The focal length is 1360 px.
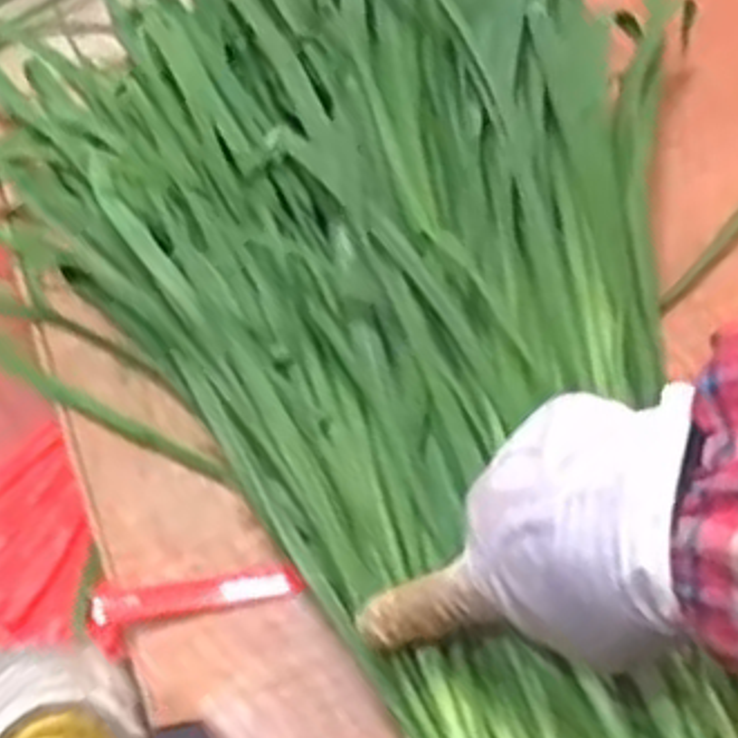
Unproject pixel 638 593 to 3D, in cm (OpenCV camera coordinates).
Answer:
(7.1, 5.9, 35.8)

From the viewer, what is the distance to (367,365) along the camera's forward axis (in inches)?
19.96

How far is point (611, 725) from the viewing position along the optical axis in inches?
17.52

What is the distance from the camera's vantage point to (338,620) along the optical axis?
51.0cm

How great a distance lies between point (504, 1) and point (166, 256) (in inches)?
6.83

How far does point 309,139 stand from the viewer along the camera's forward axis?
1.765 ft

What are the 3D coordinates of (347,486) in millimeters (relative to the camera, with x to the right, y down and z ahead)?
(-8, 44, 510)

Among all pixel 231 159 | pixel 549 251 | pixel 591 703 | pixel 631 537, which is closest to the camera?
pixel 631 537

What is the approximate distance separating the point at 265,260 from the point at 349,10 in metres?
0.115

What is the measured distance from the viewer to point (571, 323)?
50.1cm

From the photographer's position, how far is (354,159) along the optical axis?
0.530 meters

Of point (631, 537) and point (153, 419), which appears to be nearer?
point (631, 537)

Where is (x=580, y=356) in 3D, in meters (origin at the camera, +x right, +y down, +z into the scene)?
(0.078, -0.005, 0.496)

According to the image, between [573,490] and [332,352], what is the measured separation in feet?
0.518

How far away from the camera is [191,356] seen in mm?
556

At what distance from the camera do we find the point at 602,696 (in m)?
0.445

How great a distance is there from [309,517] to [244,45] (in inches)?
8.09

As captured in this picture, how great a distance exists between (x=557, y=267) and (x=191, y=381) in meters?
0.156

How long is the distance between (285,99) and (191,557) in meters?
0.190

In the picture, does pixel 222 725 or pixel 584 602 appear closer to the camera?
pixel 584 602

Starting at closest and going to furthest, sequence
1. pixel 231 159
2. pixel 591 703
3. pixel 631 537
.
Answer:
pixel 631 537 → pixel 591 703 → pixel 231 159

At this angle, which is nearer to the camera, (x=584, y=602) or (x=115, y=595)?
(x=584, y=602)

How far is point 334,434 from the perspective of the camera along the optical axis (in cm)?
51.6
